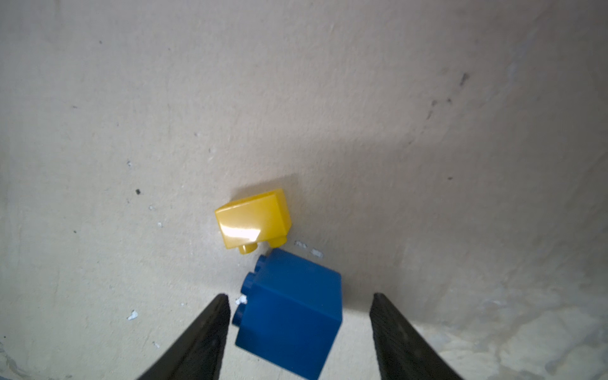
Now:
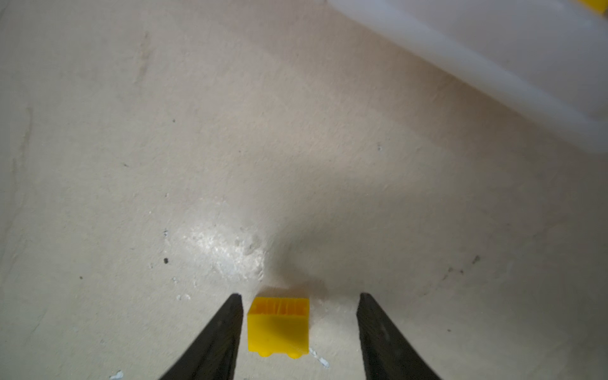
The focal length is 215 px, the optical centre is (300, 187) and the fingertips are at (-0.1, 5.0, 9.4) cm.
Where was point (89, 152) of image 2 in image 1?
[41, 106]
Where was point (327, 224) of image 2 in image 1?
[279, 98]
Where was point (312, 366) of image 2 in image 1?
[306, 258]
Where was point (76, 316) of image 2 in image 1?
[83, 269]
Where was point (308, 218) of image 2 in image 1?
[258, 98]
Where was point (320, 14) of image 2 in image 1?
out of view
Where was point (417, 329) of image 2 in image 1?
[410, 188]
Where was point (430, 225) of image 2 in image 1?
[396, 55]
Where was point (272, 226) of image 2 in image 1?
[224, 120]
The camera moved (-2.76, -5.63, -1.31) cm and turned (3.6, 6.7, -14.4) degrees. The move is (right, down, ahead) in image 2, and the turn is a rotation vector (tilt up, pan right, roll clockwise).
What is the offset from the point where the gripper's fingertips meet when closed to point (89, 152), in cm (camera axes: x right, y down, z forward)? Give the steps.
In image 1: (41, 106)
Lens distortion: small
With the camera's turn undone = (41, 106) rotated by (-3.6, -6.7, 14.4) degrees = (13, 37)
Shift in y = 37 - 152 = -115 px
Pixels from centre = 37 - 187 = -150 px
Depth = (focal length * move down - pixels from centre * move ahead) / shift = (215 * (-5.63) - (-150) * (-1.31)) / (-115) = (-1210.45 - 196.5) / (-115) = -1406.95 / (-115) = 12.2 cm
Right of the camera ~ -12.1 cm
Down from the camera ~ -1.9 cm
Offset = (right, down, depth) - fingertips = (-12.1, -1.9, 12.2) - (-0.1, 5.0, 9.4) = (-12.0, -6.9, 2.8) cm
Between the fingers? no
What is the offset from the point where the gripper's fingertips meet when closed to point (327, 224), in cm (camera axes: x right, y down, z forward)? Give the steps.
In image 1: (279, 98)
Lens distortion: small
With the camera's turn undone = (279, 98) rotated by (-3.6, -6.7, 14.4) degrees = (275, 107)
Shift in y = 107 - 224 = -117 px
Pixels from centre = 107 - 187 = -80 px
Depth = (focal length * move down - pixels from centre * move ahead) / shift = (215 * (-5.63) - (-80) * (-1.31)) / (-117) = (-1210.45 - 104.8) / (-117) = -1315.25 / (-117) = 11.2 cm
Right of the camera = (x - centre x) * depth / focal length = (327 - 300) * 11.2 / 215 = 1.4 cm
Down from the camera = (y - centre y) * depth / focal length = (224 - 187) * 11.2 / 215 = 1.9 cm
Offset = (right, down, depth) - fingertips = (1.4, 1.9, 11.2) - (-0.1, 5.0, 9.4) = (1.5, -3.1, 1.8) cm
Between the fingers? no
